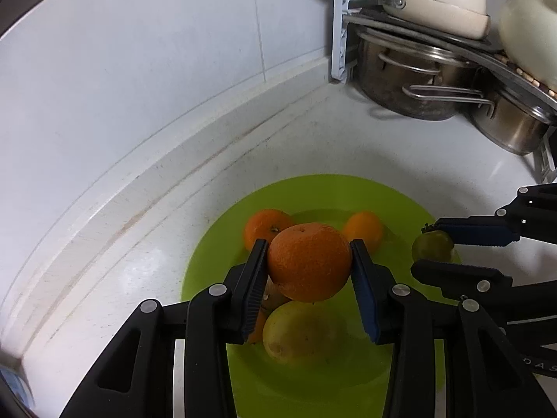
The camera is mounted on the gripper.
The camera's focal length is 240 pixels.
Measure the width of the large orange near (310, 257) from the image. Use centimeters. about 3.7 centimeters
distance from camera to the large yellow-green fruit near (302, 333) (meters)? about 0.110 meters
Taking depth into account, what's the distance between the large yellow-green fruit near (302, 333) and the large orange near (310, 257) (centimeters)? about 5.2 centimeters
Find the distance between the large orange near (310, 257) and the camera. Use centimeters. about 9.6 centimeters
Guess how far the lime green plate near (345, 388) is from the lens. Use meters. about 0.118 meters
